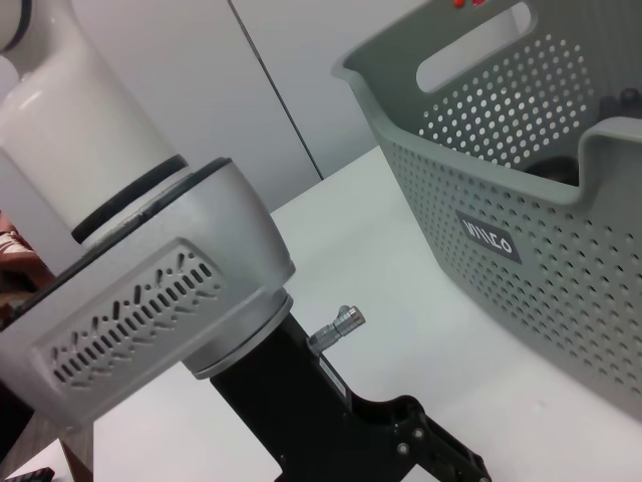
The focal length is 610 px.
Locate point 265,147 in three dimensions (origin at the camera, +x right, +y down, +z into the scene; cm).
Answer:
(-8.4, -13.2, 82.7)

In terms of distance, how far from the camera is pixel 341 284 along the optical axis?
576 mm

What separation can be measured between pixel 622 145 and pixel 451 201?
16.6 centimetres

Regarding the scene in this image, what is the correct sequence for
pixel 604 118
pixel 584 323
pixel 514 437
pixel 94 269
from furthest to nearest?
1. pixel 604 118
2. pixel 514 437
3. pixel 584 323
4. pixel 94 269

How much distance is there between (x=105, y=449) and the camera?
1.763 ft

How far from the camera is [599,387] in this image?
33.9 centimetres

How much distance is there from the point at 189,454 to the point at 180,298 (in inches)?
11.75

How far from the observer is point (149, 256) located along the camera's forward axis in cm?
21.8

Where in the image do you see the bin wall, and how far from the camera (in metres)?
(522,200), 0.285 metres

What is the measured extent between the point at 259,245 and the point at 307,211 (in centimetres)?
52.5

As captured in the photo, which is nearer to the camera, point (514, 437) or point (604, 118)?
point (514, 437)

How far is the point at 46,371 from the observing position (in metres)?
0.225

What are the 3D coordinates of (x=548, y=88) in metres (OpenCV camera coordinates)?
(0.190, -0.134, 0.527)

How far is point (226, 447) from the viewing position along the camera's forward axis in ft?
1.524

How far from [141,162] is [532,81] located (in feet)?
1.286

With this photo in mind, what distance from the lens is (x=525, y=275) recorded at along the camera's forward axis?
33.2 cm

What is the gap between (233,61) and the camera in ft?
2.534

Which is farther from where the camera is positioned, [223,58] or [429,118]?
[223,58]
